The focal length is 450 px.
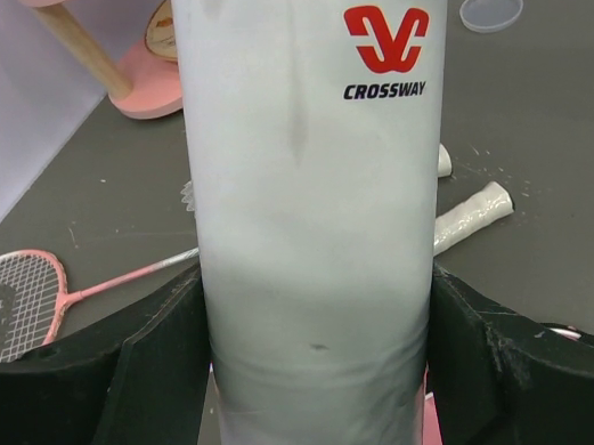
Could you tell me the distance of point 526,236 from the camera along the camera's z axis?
1.166 feet

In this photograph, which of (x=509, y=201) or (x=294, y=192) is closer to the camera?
(x=294, y=192)

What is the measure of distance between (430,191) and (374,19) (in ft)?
0.137

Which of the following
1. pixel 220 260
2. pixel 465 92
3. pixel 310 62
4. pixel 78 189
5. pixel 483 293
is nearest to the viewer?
pixel 310 62

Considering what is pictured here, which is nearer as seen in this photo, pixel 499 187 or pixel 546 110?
pixel 499 187

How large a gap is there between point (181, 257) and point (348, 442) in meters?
0.372

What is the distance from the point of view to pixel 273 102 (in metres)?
0.087

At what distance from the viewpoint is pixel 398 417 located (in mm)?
118

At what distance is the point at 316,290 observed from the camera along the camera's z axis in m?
0.099

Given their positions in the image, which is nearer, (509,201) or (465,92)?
(509,201)

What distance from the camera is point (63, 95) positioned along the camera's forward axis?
0.655 meters

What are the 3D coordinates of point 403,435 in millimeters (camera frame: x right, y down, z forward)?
(29, 58, 121)

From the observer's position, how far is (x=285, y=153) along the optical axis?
90 millimetres

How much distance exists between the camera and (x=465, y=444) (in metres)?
0.097

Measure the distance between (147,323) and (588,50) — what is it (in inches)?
19.56

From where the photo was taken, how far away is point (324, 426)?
112 millimetres

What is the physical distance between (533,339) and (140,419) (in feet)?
0.245

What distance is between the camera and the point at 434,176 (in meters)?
0.107

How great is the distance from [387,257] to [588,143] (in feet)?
1.217

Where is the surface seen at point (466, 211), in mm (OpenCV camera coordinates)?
(140, -9, 360)

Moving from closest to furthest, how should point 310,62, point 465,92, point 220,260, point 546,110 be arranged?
point 310,62 < point 220,260 < point 546,110 < point 465,92

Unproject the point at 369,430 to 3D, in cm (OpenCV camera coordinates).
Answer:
(1.9, 5.3, 11.4)

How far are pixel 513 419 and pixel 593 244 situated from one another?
327 mm
